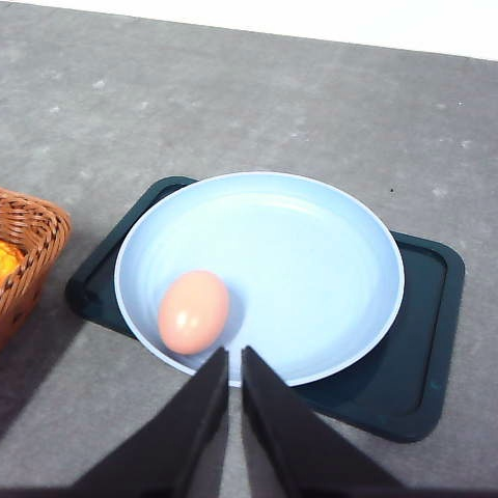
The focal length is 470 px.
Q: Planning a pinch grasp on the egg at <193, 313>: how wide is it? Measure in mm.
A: Approximately 43 mm.
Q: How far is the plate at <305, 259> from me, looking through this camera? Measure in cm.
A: It's 35.9 cm away.
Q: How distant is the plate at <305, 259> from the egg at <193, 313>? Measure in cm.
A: They're about 11.2 cm apart.
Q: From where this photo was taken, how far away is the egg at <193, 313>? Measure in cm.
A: Roughly 28.7 cm from the viewpoint.
